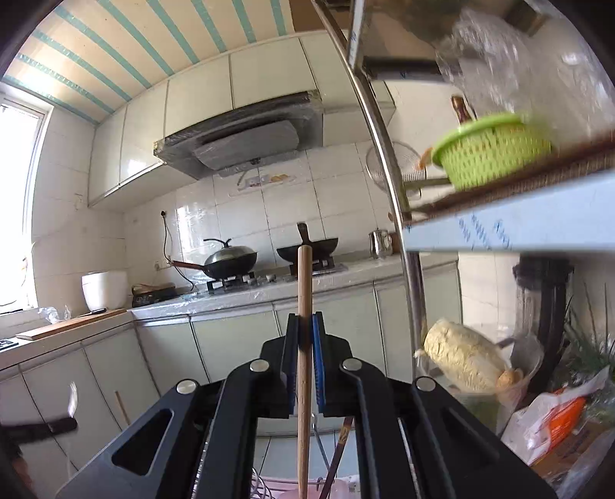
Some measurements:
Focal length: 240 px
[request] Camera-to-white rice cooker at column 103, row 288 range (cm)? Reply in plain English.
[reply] Approximately 92.6 centimetres.
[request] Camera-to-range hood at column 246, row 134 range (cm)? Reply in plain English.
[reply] Approximately 109.1 centimetres.
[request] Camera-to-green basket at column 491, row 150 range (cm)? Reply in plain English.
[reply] Approximately 18.1 centimetres.
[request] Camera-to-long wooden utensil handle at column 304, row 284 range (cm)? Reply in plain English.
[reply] Approximately 12.0 centimetres.
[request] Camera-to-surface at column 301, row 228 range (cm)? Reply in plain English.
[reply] Approximately 86.4 centimetres.
